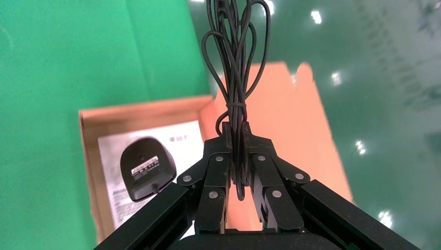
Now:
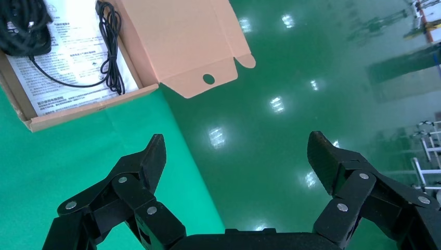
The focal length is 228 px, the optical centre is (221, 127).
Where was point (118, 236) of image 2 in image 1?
out of view
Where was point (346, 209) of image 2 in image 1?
on the gripper
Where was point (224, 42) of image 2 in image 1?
hidden
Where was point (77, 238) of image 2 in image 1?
on the gripper
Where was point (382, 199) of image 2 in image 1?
on the gripper
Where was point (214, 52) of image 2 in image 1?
hidden
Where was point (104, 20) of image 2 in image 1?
hidden
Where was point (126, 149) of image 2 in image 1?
out of view
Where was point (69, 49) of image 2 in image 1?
hidden
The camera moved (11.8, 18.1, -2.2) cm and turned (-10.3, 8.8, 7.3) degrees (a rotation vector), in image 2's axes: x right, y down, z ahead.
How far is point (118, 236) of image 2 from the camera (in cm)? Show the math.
Same point in image 1: out of view, so can't triangulate
Depth ≈ 33.8 cm
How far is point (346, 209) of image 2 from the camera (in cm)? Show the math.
Same point in image 1: it moves with the camera, so can't triangulate
Depth ≈ 7.9 cm
